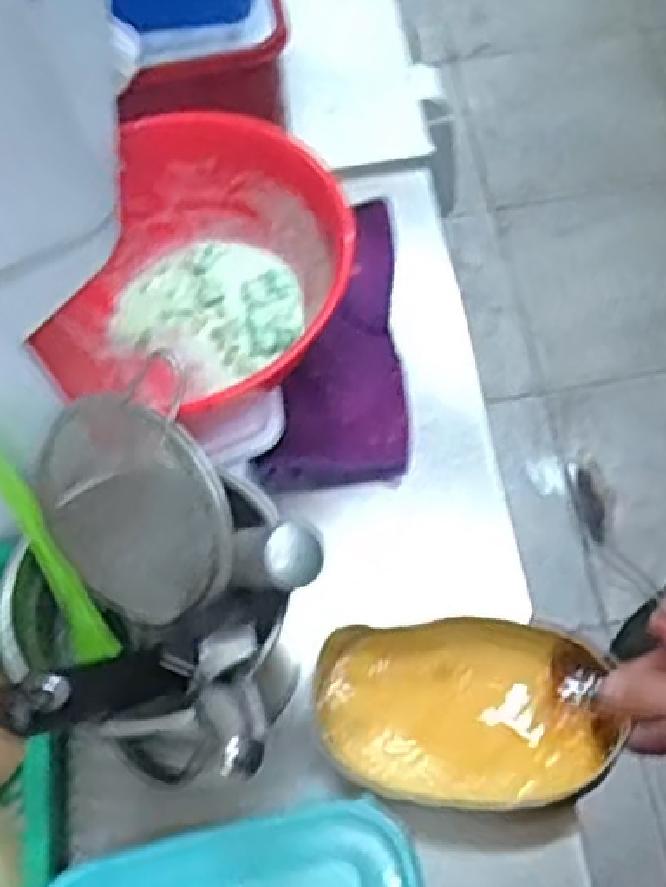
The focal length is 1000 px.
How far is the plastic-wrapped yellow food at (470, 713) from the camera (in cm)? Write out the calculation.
Opposite edges: (314, 721), (628, 722)
True size ≈ 17.0 cm
Size in pixels = sqrt((628 - 314)^2 + (722 - 721)^2) = 314 px
Depth = focal length * true size / size in pixels = 1000 * 17.0 / 314 = 54.1 cm
